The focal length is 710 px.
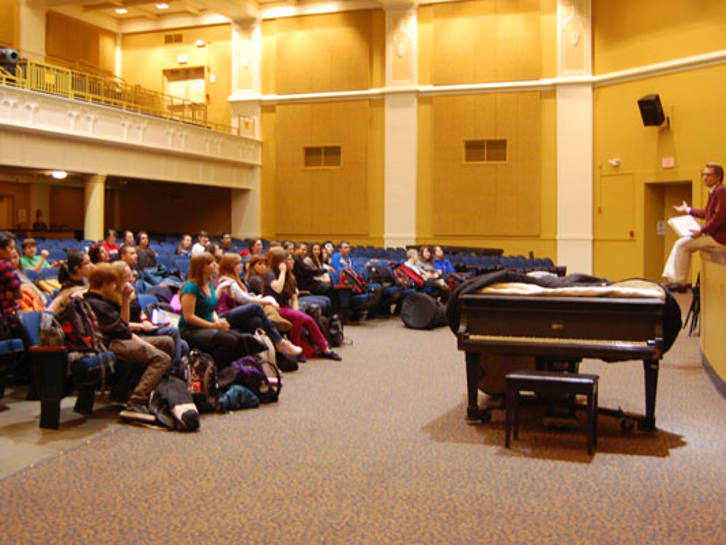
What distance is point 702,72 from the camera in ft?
47.2

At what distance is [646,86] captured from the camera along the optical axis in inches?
608

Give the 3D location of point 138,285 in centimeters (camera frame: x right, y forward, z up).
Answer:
(-227, 711, -13)

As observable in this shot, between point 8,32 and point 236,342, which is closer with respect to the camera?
point 236,342

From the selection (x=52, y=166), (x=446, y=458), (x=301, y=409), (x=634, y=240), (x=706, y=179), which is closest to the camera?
(x=446, y=458)

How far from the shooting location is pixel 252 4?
18637 millimetres

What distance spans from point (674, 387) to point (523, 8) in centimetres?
1335

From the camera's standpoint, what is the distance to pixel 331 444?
424cm

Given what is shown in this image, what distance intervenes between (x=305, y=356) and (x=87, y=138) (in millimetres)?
9129

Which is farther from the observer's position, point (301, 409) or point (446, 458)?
point (301, 409)

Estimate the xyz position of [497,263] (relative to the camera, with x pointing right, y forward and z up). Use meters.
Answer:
(2.62, 13.79, 0.17)

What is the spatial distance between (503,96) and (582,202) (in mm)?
3239

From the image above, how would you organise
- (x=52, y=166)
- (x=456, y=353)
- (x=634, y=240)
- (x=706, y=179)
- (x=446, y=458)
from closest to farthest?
1. (x=446, y=458)
2. (x=706, y=179)
3. (x=456, y=353)
4. (x=52, y=166)
5. (x=634, y=240)

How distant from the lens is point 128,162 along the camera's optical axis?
15.4 m

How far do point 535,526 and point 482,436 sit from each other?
139 cm

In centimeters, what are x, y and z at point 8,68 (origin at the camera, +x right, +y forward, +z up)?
(-680, 1349, 391)

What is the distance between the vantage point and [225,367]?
5432 millimetres

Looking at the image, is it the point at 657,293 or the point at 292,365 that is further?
the point at 292,365

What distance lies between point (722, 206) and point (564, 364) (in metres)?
2.57

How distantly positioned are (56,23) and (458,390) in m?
17.8

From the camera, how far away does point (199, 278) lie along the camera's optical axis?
5.45m

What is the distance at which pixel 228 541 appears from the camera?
2.86 meters

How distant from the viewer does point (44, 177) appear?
1928cm
